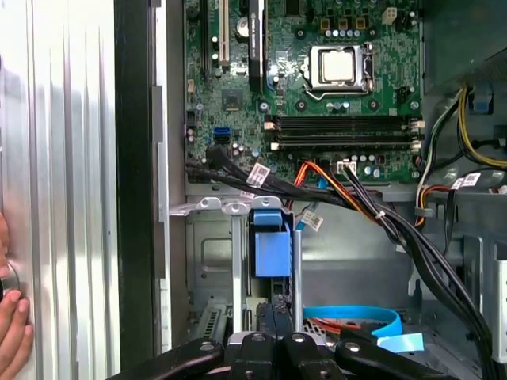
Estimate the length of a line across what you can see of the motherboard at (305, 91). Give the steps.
Actual size ≈ 24.2 cm
Edges: (186, 91), (420, 91)
Apparent size = 420 − 186 = 234 px
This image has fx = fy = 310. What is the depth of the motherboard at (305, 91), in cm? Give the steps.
Depth = focal length × actual size / apparent size = 310 × 24.2 / 234 = 32.1 cm
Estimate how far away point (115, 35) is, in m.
0.167
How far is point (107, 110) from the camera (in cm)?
34.3
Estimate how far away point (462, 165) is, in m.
0.332
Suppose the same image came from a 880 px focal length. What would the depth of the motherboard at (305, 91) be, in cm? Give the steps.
Depth = focal length × actual size / apparent size = 880 × 24.2 / 234 = 91.0 cm
